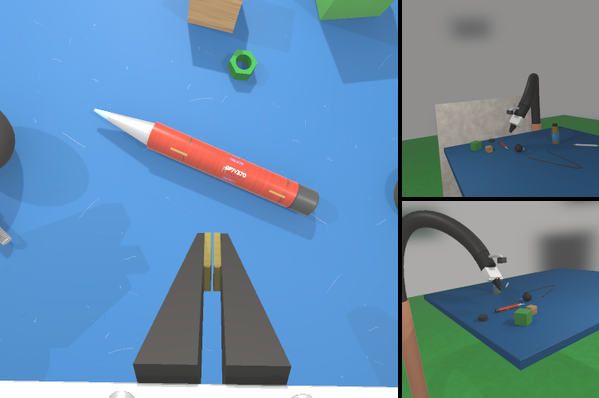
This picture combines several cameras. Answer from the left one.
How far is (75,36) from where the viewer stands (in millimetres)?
197

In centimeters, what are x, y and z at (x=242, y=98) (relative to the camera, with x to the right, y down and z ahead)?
(2.9, -6.7, 20.3)

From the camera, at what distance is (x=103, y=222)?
186mm

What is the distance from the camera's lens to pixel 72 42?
19.6cm

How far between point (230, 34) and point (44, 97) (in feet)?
0.42

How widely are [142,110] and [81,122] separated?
38 millimetres

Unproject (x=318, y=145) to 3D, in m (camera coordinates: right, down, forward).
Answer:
(0.081, -0.036, 0.204)

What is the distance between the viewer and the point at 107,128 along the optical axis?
192mm

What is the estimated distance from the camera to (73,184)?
0.19 metres

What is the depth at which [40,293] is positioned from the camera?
0.18 metres

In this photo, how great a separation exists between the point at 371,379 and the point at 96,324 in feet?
0.57

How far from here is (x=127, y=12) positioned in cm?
20.2

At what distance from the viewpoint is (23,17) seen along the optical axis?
195 mm

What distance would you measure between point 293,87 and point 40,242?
0.19 meters

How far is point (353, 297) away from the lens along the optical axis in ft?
0.64

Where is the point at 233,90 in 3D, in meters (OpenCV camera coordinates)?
(0.024, -0.072, 0.203)

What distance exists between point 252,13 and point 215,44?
0.04m
